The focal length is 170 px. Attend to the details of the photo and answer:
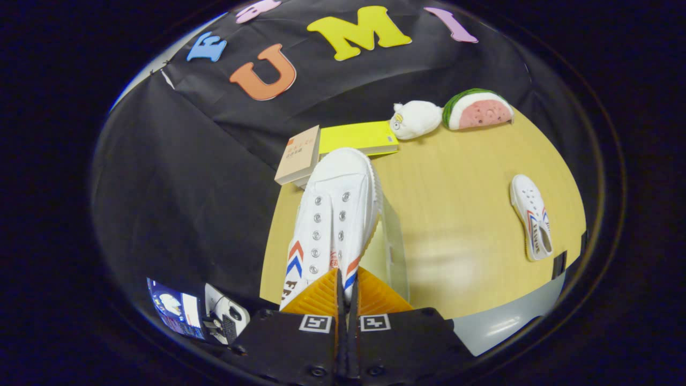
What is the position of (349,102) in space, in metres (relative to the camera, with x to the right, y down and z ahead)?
(0.005, -0.482, 0.660)

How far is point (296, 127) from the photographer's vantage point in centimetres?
79.4

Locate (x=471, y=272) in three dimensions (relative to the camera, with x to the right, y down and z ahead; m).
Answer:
(0.264, 0.186, 0.263)

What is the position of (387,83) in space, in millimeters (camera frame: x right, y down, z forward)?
(166, -545, 554)

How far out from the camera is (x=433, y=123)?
46.3 centimetres

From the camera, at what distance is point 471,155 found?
410 millimetres

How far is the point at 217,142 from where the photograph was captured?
733 mm

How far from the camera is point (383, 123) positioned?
0.603 metres

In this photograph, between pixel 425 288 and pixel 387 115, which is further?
pixel 387 115

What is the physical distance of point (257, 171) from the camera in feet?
3.102

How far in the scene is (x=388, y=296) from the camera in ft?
0.295

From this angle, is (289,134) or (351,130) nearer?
(351,130)

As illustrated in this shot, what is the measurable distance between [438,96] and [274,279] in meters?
1.060

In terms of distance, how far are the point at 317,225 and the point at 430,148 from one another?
50.4cm

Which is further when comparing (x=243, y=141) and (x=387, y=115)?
(x=243, y=141)

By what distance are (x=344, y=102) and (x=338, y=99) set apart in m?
0.027

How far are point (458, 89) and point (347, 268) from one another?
887mm

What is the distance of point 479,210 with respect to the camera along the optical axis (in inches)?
12.93

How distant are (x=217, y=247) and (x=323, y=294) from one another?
982mm

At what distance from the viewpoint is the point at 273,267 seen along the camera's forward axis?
50.6 centimetres

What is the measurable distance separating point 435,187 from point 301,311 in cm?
44.8

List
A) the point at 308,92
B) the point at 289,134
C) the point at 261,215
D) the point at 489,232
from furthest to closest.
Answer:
1. the point at 261,215
2. the point at 289,134
3. the point at 308,92
4. the point at 489,232

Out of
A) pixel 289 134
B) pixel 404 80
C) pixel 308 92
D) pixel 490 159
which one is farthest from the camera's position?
pixel 289 134
